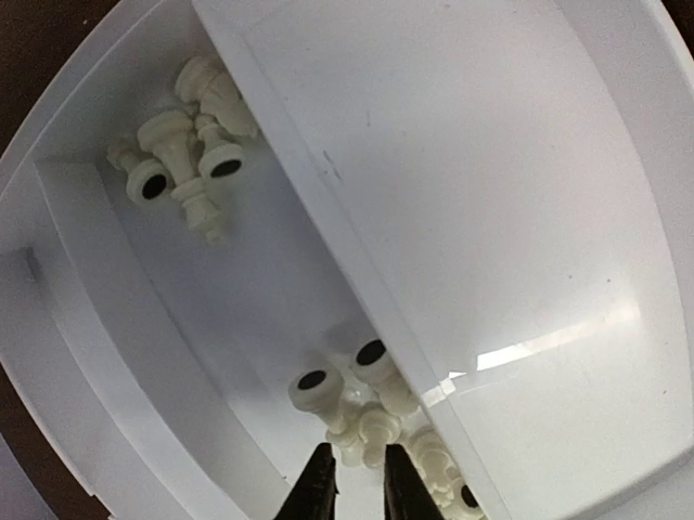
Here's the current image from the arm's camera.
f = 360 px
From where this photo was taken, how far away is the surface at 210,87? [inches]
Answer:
approximately 3.8 in
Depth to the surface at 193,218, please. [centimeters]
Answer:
approximately 10.8 cm
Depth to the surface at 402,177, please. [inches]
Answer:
approximately 4.2 in
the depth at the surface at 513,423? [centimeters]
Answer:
approximately 12.0 cm
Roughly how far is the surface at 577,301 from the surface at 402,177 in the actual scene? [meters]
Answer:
approximately 0.071 m
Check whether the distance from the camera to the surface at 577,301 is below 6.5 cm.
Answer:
nope
